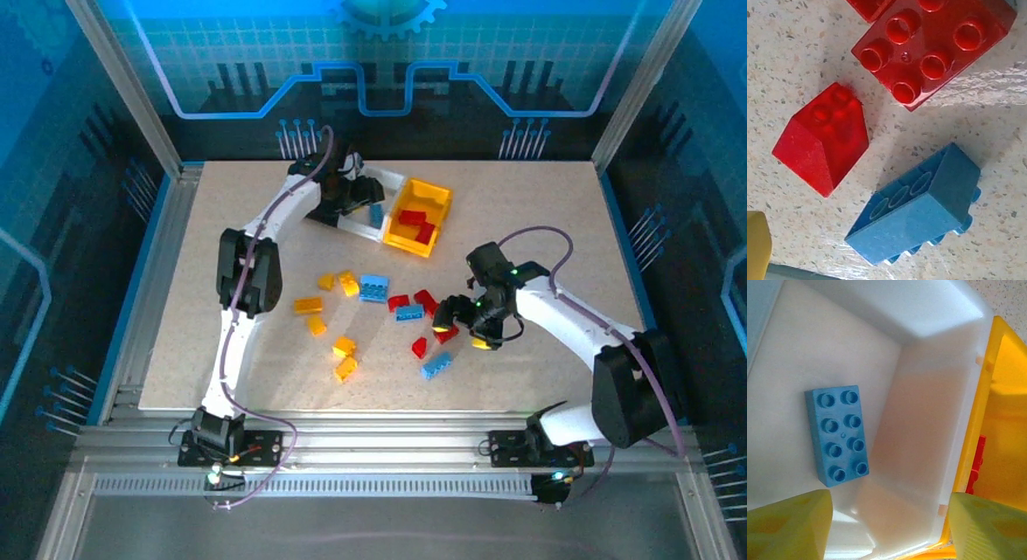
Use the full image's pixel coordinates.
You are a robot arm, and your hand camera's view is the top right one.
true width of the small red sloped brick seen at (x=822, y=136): 42 mm.
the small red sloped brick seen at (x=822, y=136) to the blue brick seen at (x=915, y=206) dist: 46 mm.
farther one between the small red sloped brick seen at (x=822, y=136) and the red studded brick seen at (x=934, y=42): The small red sloped brick.
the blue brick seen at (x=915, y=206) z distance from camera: 141 mm.
